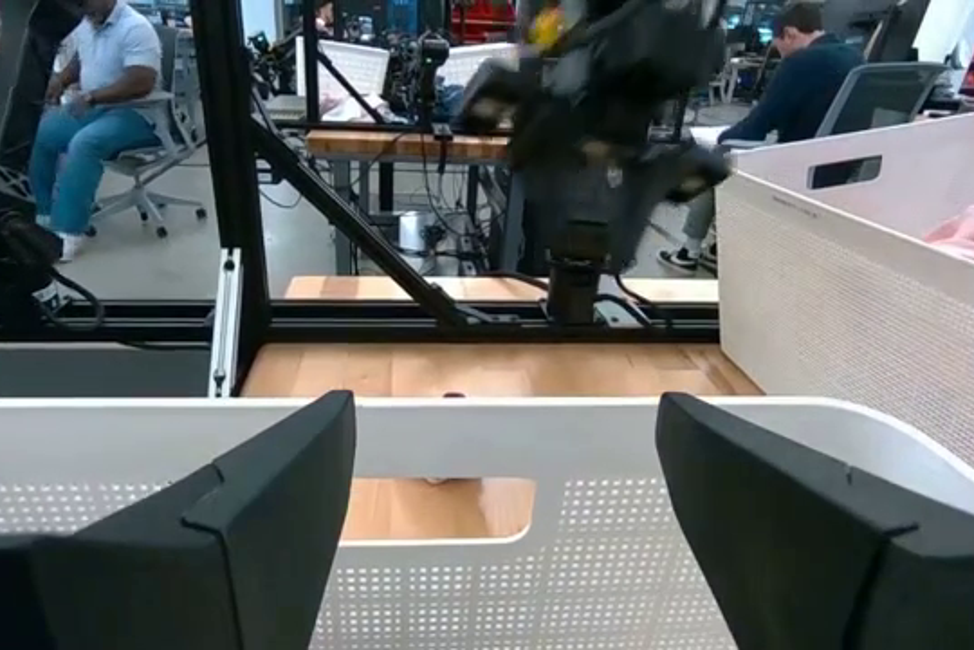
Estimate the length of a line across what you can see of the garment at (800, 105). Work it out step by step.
Physical size ≈ 27.5 cm
Edge pixels: (772, 81), (821, 122)
Size in pixels = √((821 − 772)² + (122 − 81)²) = 64 px
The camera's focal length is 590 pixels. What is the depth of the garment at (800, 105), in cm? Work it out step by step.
Depth = focal length × physical size / size in pixels = 590 × 27.5 / 64 = 253.5 cm
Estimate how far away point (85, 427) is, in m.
0.167
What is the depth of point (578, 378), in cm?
60.9
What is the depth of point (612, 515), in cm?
19.1
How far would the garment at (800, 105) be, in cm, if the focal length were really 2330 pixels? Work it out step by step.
Depth = focal length × physical size / size in pixels = 2330 × 27.5 / 64 = 1001.2 cm
